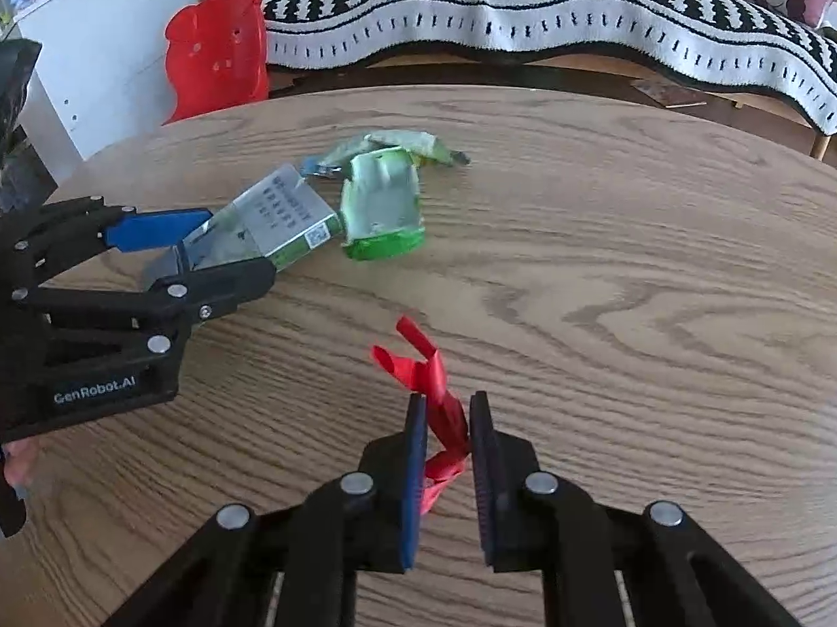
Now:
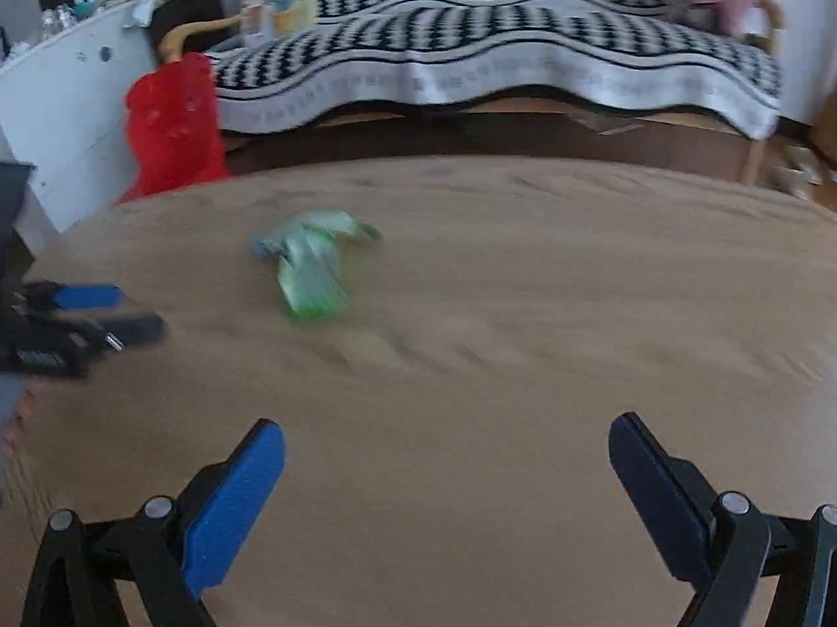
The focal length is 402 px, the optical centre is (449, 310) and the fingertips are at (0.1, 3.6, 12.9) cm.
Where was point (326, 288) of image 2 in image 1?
[399, 212]
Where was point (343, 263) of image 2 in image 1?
[420, 187]
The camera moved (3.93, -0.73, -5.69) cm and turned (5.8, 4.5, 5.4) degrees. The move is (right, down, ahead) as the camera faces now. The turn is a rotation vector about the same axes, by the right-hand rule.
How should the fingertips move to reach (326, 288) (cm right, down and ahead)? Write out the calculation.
Same point in image 1: (399, 212)
Lens distortion: too large to triangulate
Estimated depth ≈ 24.0 cm
Right of the camera ≈ -7.6 cm
Down from the camera ≈ -1.4 cm
Offset = (right, down, depth) - fingertips = (-7.6, -1.4, 24.0) - (0.1, 3.6, 12.9) = (-7.7, -5.0, 11.1) cm
Is that point where the fingertips would close? no
